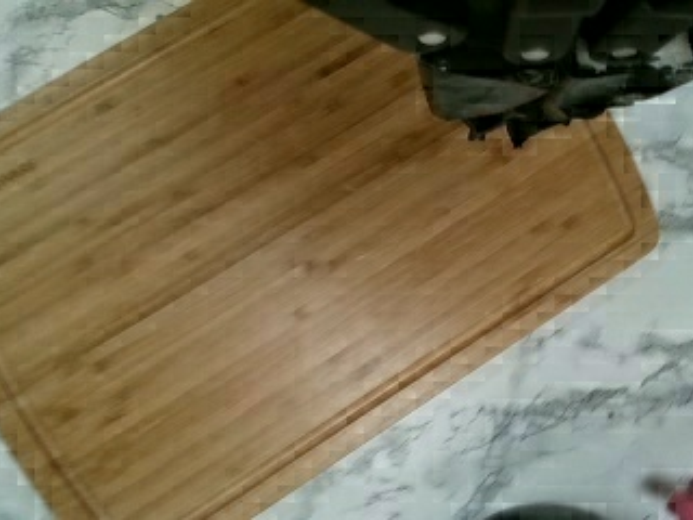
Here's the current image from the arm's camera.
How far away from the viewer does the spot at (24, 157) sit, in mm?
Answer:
426 mm
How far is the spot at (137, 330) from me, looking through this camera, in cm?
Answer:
41.3 cm
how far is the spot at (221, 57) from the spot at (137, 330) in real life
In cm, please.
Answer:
17.9 cm
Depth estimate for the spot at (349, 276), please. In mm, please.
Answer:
418 mm
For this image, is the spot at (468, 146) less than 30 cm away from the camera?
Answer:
no
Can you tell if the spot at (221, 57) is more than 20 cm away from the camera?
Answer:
yes
